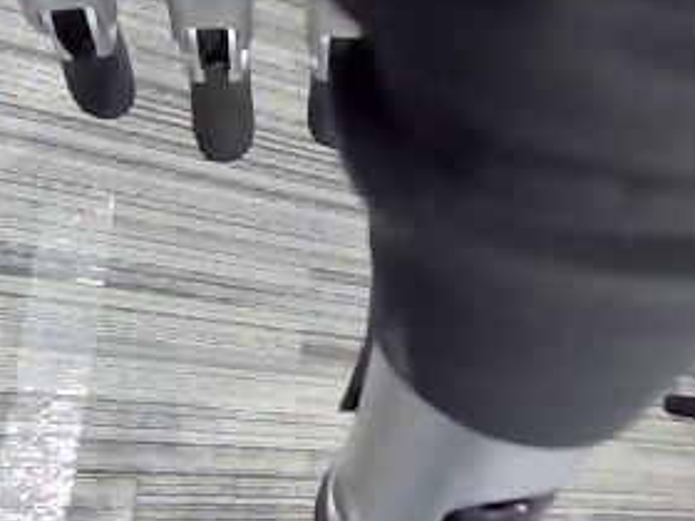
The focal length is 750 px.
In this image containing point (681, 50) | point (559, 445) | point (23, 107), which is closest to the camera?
point (681, 50)

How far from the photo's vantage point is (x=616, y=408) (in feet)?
0.269

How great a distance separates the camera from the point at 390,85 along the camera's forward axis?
2.84 inches

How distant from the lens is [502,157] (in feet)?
0.225

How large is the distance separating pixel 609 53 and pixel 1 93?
591 millimetres

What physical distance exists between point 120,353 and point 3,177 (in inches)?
6.48

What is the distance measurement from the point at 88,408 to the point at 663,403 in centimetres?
63.6

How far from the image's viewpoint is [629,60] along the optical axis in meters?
0.061

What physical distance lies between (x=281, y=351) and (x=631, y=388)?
59.5cm

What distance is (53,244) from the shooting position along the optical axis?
0.580 metres

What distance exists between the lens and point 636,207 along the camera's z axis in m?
0.069

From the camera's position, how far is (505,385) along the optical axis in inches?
3.23

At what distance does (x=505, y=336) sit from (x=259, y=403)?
0.594 metres

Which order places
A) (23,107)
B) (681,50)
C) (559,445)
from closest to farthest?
(681,50) → (559,445) → (23,107)

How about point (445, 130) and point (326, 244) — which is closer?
point (445, 130)

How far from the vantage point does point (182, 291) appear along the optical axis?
62.4cm

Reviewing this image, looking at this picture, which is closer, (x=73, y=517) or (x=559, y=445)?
(x=559, y=445)

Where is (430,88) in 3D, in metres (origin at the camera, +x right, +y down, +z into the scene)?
(0.008, -0.016, 0.068)

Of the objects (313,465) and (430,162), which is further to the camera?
(313,465)

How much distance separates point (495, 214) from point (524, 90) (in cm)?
1.2

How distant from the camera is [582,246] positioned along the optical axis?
7.1cm

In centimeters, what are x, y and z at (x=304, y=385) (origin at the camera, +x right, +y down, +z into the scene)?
(-4.0, 11.2, 67.5)

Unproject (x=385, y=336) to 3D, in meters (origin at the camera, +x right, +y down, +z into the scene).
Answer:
(0.004, 0.009, 0.087)
